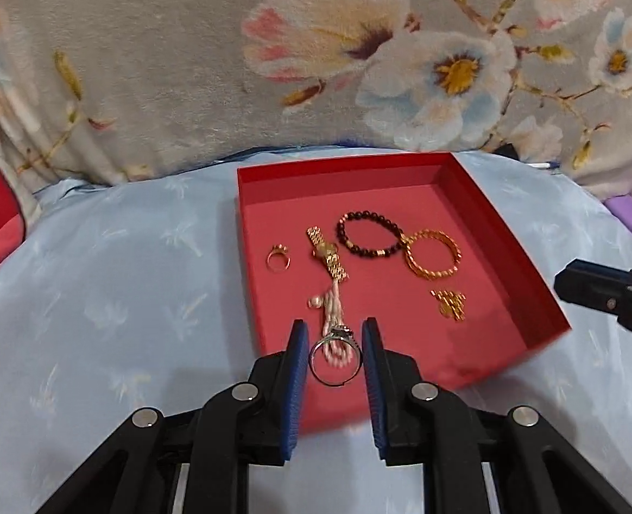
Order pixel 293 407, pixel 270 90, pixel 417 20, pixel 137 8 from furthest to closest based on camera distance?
1. pixel 270 90
2. pixel 417 20
3. pixel 137 8
4. pixel 293 407

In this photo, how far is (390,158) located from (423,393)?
0.306 meters

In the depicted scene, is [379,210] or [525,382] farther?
[379,210]

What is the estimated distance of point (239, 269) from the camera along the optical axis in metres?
0.304

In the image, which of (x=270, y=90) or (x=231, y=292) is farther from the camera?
(x=270, y=90)

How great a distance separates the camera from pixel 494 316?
27.7 cm

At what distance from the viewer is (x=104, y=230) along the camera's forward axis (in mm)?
314

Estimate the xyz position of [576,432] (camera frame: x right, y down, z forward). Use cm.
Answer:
(22.2, 15.7, 19.3)

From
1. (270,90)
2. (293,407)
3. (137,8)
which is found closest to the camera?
(293,407)

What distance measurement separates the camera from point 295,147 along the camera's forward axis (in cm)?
43.1

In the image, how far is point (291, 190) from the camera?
0.344 meters

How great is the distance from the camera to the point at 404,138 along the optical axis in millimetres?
439

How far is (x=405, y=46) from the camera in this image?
319 millimetres

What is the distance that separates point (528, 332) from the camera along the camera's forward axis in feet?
0.861

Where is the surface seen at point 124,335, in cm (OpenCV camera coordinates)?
(-16.5, 6.9, 24.8)

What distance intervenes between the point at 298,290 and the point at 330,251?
4.6 cm

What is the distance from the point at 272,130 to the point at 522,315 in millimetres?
359

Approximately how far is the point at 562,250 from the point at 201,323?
1.403 ft

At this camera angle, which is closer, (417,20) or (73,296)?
(73,296)

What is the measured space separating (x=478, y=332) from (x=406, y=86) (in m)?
0.300

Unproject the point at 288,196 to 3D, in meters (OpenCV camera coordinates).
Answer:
(-0.030, -0.064, 0.349)

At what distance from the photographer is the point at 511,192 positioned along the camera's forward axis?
1.287 ft

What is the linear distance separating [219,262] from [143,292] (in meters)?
0.080
